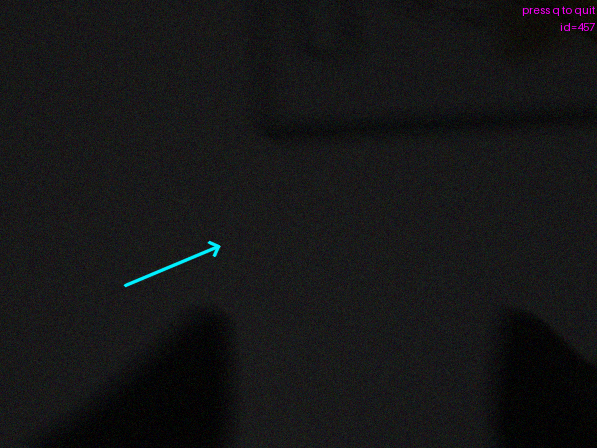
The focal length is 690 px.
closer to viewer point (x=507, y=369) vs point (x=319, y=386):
Point (x=507, y=369).
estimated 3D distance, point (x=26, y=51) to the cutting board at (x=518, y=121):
32.4 centimeters.
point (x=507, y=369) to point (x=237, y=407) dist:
24.5 centimeters.
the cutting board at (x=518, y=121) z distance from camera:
41.6 centimeters.
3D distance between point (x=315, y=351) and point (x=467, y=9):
26.7 centimeters.
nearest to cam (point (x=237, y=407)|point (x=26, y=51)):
Point (x=237, y=407).
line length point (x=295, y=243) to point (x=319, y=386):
8.1 centimeters.
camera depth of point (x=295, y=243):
38.4 centimeters.
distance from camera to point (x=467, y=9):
47.1 centimeters.
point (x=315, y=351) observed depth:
35.2 centimeters.
